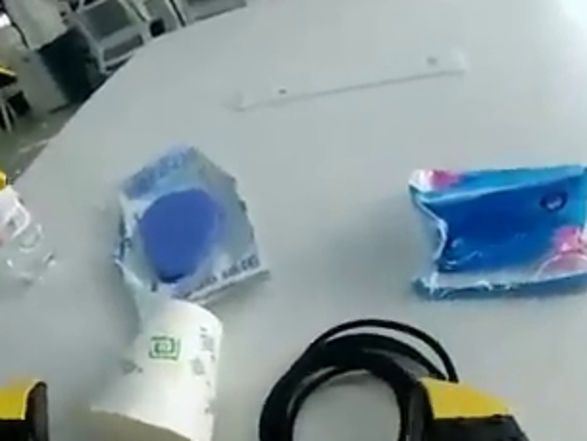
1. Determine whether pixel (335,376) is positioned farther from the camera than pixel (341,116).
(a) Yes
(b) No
b
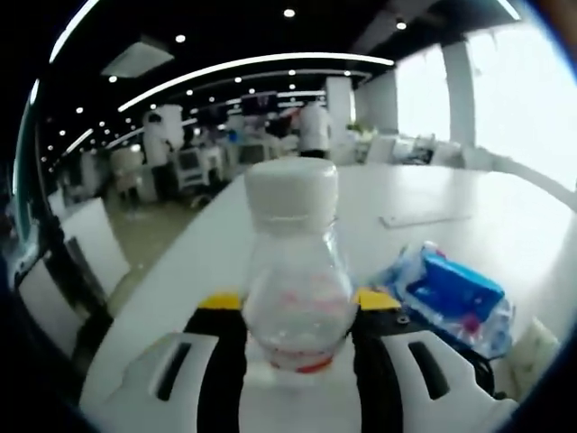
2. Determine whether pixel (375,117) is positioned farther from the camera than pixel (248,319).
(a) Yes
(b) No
a
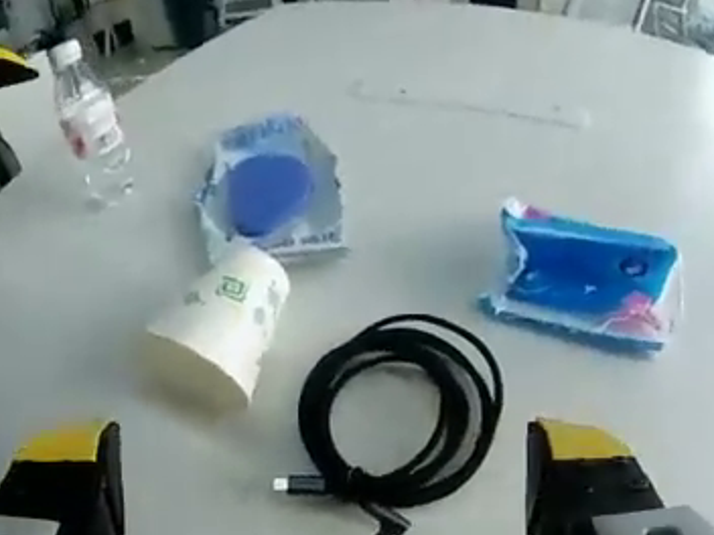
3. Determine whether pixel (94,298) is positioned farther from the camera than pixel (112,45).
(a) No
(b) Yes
a
